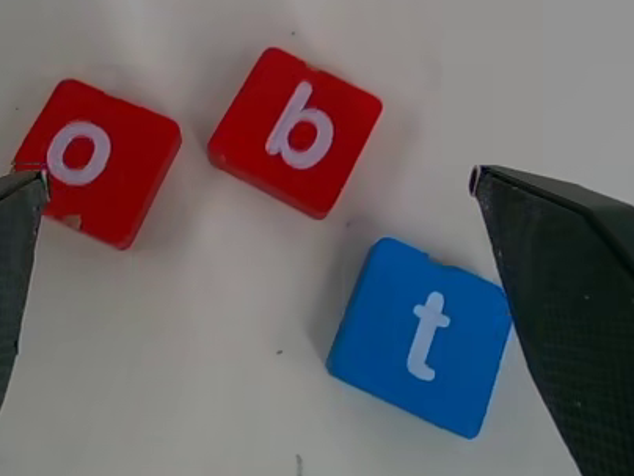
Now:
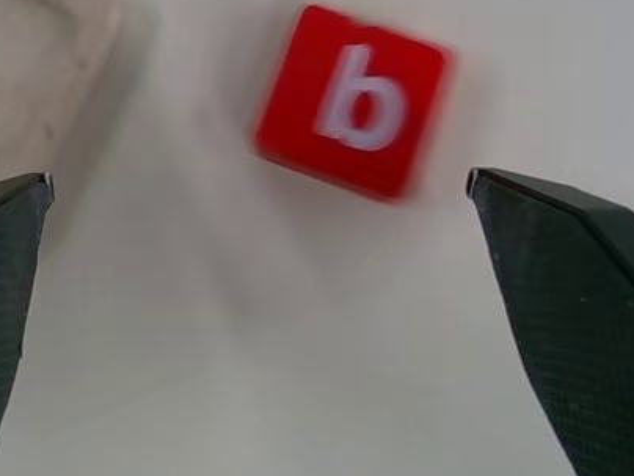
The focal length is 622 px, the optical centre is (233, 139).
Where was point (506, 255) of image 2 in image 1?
on the gripper
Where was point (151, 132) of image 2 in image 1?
out of view
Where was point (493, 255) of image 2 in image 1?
on the gripper
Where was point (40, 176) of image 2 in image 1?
on the gripper
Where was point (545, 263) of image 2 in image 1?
on the gripper
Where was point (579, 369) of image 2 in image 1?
on the gripper
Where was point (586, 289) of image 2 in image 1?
on the gripper
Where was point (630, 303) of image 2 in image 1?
on the gripper
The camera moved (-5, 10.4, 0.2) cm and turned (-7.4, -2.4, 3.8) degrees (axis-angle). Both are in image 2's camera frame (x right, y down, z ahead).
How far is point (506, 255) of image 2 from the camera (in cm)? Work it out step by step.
Match in image 1: it moves with the camera, so can't triangulate
Estimated depth ≈ 9.5 cm
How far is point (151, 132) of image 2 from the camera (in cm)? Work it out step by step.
Match in image 1: out of view, so can't triangulate
Estimated depth ≈ 14.5 cm
